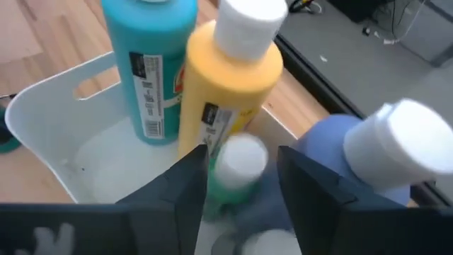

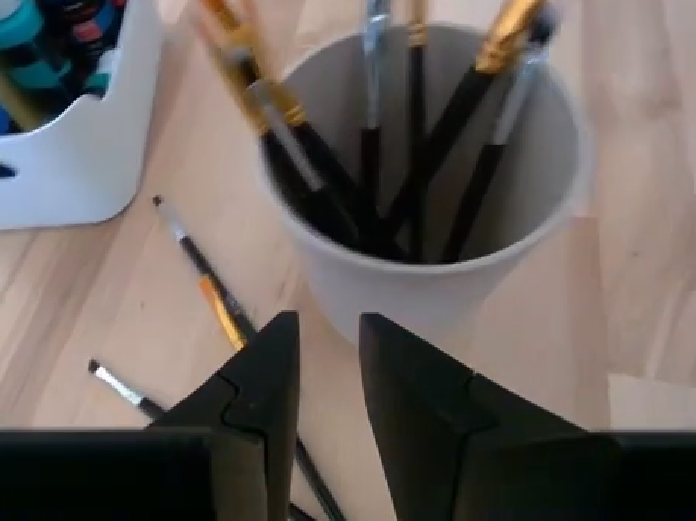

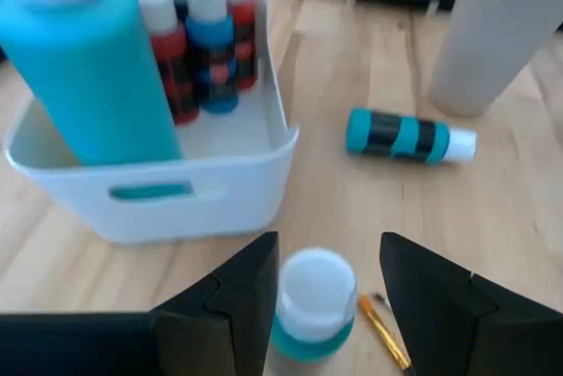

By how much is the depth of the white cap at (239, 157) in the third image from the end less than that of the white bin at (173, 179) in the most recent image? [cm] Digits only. 4.0
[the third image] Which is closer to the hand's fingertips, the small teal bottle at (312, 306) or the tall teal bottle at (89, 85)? small teal bottle
